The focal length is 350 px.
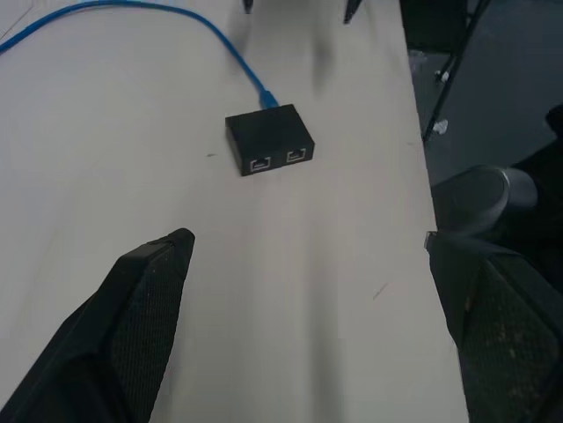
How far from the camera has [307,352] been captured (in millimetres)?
189

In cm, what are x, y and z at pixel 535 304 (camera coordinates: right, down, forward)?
(4.5, 1.6, 6.1)

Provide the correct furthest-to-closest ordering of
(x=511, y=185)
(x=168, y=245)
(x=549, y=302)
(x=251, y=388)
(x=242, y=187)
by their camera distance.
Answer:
(x=511, y=185), (x=242, y=187), (x=251, y=388), (x=168, y=245), (x=549, y=302)

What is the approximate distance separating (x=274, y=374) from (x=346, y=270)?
7.4cm

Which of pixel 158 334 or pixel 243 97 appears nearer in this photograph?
pixel 158 334

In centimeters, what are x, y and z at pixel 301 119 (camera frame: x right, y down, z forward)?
(1.4, -6.8, 25.2)

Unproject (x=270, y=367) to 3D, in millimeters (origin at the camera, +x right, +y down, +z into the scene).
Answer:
(-6, 82, 183)

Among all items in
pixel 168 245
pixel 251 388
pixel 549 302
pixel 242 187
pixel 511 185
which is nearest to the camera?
pixel 549 302

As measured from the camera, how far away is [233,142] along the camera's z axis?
0.24 metres

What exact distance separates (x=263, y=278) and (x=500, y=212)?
0.33m

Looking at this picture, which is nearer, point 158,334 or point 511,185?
point 158,334

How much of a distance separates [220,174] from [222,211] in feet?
0.10

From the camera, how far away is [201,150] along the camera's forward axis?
24.9 cm

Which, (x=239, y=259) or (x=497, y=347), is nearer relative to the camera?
(x=497, y=347)

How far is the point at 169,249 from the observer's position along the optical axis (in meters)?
0.09

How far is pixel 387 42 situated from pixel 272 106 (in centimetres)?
15.6

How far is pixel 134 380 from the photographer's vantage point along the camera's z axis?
6.5 centimetres

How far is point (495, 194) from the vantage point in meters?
0.40

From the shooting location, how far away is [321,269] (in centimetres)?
21.5

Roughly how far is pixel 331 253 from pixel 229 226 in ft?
0.22

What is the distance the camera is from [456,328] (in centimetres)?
8.3

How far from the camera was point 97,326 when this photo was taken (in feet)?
0.19

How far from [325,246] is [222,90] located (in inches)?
6.07
